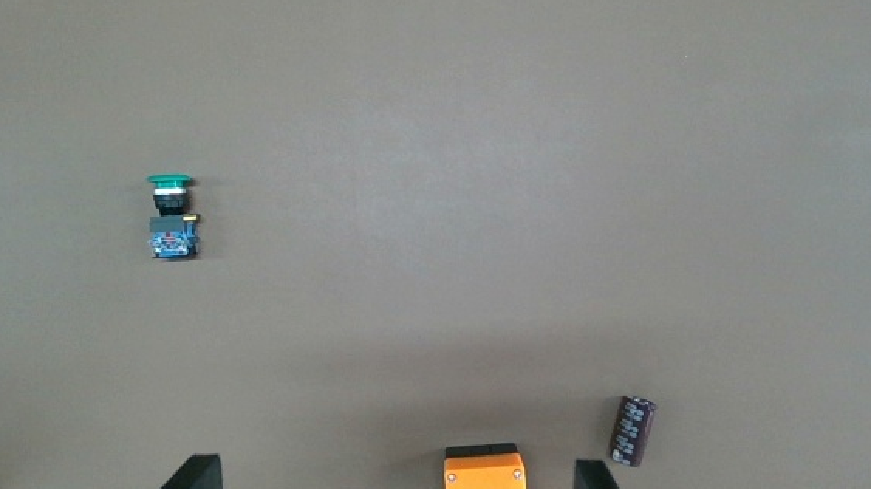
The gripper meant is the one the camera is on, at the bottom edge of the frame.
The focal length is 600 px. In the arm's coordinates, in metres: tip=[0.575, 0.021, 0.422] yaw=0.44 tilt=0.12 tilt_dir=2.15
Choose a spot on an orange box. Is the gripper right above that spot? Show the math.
Orange box: pixel (481, 474)
Going straight down, the gripper lands at: (435, 319)
Error right in the image: about 0.041 m
Error up in the image: about -0.134 m
Image right, in the arm's axes = (cos(yaw), sin(yaw)) = (cos(0.44), sin(0.44)) = (0.905, 0.426)
Image up, in the arm's axes = (-sin(yaw), cos(yaw)) = (-0.426, 0.905)
Move = error right * image right + error up * image up = 0.041 * (0.905, 0.426) + (-0.134) * (-0.426, 0.905) = (0.094, -0.104) m
Target = tip + move = (0.575, 0.021) + (0.094, -0.104) = (0.669, -0.083) m
Distance to move = sqrt(0.094^2 + (-0.104)^2) = 0.140 m
Lined up (within 0.02 m)? 0.140 >= 0.02, so no
